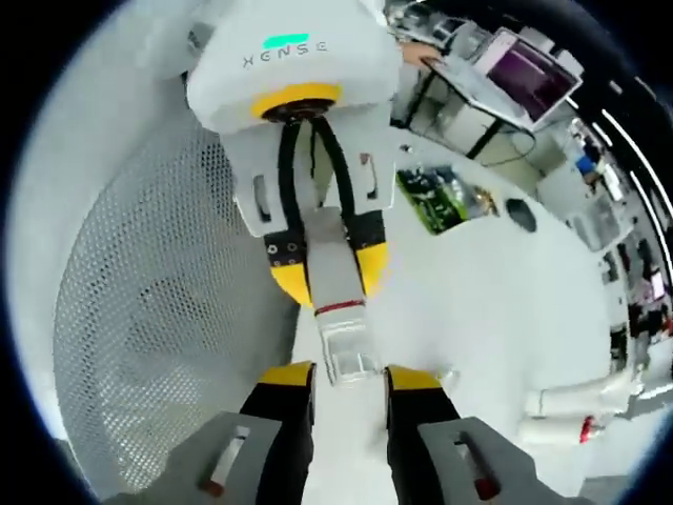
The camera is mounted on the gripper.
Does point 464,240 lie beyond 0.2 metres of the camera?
Yes.
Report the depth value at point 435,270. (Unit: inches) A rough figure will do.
11 inches.
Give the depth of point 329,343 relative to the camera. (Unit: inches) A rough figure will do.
4 inches.
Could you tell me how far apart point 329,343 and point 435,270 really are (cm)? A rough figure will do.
20 centimetres.
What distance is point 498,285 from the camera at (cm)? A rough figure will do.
29 centimetres.
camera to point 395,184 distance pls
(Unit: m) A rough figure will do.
0.31 metres.
